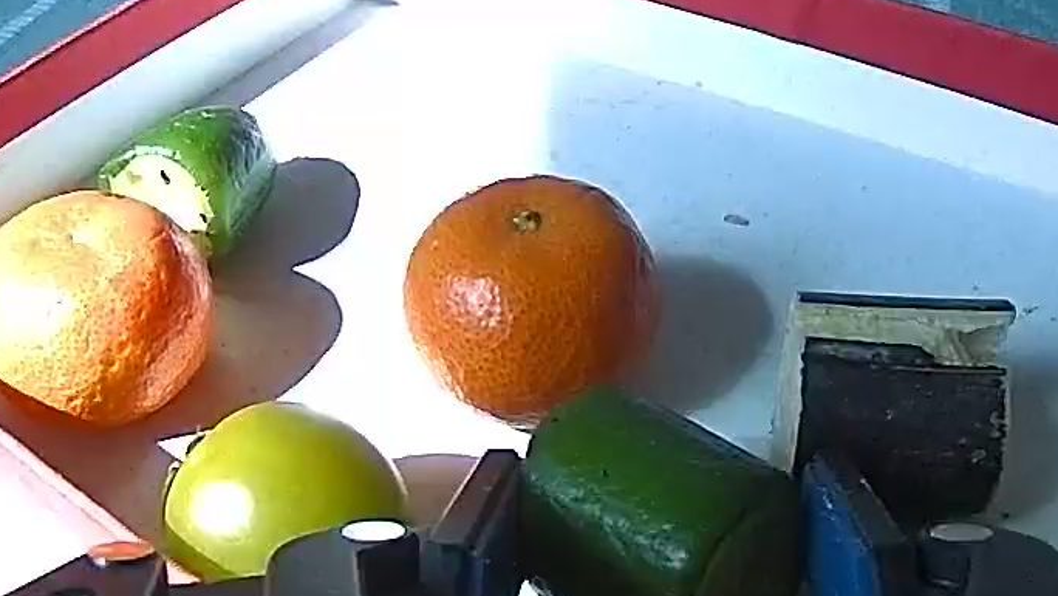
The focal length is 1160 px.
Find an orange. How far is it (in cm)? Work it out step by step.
Pixel: (529, 294)
Edges: (418, 351), (641, 236)
Apparent span = √((641 − 418)² + (351 − 236)²) = 251 px
Actual span ≈ 4.1 cm
Depth = focal length × actual span ÷ apparent span = 1160 × 4.1 ÷ 251 = 18.9 cm
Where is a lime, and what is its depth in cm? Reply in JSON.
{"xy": [282, 488], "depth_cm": 14.6}
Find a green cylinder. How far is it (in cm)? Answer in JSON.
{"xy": [661, 534], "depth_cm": 12.2}
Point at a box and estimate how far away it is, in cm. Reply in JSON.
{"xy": [831, 16], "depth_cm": 26.9}
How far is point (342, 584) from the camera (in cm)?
8.5
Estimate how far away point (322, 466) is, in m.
0.149
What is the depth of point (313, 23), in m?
0.307
